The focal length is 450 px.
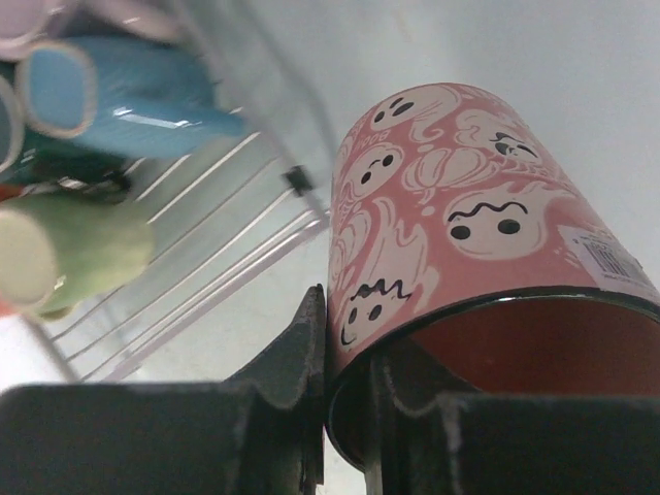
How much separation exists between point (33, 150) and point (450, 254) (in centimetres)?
30.5

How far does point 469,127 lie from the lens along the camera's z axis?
0.443 feet

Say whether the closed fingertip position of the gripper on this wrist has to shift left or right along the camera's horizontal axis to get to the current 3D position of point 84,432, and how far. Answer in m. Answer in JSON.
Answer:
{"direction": "left", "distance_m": 0.024}

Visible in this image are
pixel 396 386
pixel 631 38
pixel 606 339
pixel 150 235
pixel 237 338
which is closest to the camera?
pixel 396 386

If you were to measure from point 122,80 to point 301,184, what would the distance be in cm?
12.3

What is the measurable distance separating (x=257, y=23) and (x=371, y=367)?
0.349m

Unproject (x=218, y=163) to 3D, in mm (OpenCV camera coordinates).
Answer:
(-99, -75, 400)

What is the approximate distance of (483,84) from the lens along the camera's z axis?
32.4 cm

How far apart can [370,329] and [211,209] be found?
33.9 cm

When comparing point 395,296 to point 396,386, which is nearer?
point 396,386

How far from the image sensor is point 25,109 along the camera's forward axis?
0.289 meters

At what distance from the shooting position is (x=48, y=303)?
1.040 feet

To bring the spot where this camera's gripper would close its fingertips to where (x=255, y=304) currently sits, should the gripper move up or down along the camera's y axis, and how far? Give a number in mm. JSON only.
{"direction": "down", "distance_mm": 37}

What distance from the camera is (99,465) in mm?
32

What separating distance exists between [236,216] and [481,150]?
31.0 centimetres

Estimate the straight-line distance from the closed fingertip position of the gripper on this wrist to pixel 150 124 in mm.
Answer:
188

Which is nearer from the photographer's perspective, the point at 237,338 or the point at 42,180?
the point at 42,180

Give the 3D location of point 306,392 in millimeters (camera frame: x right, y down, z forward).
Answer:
(-4, 24, 74)

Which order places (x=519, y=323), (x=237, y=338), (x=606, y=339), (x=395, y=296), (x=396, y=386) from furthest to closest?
(x=237, y=338) > (x=519, y=323) > (x=606, y=339) > (x=395, y=296) > (x=396, y=386)

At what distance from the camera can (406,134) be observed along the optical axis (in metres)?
0.142

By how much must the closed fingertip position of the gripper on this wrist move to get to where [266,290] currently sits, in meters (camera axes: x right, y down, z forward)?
(-0.064, 0.023, 0.267)

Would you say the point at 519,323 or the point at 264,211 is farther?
the point at 264,211

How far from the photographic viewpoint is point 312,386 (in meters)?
0.080

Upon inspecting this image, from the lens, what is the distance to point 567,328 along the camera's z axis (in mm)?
137

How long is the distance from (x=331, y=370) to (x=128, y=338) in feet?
1.418

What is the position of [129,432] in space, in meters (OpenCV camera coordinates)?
(-0.015, 0.013, 0.033)

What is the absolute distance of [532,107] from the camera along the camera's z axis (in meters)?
0.318
